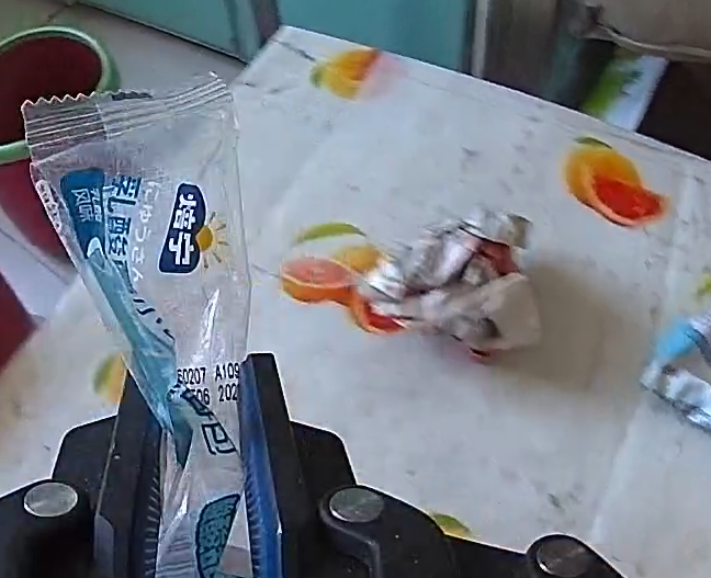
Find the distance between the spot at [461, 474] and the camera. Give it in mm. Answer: I'd estimate 318 millimeters.
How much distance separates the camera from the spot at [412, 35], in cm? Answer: 84.0 centimeters or so.
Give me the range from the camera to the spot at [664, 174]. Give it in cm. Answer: I'd estimate 40.5 centimeters.
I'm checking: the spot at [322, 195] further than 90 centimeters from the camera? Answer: No.
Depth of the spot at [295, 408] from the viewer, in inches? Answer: Approximately 13.2 inches.
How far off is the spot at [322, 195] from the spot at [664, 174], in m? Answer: Best guess: 0.224 meters.
